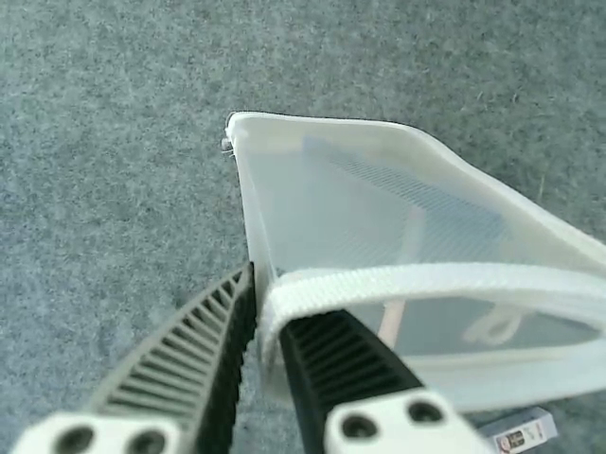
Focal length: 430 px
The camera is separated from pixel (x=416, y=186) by 27.2 centimeters.
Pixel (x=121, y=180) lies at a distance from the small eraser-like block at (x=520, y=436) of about 30.2 centimeters.
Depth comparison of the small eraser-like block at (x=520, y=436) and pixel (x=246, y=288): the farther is the small eraser-like block at (x=520, y=436).
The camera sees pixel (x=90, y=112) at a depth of 27.5 centimeters.
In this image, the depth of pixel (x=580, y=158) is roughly 29.5 centimeters.
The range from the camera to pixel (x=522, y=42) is 29.8 centimeters.
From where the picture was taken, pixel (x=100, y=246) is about 27.1 centimeters away.
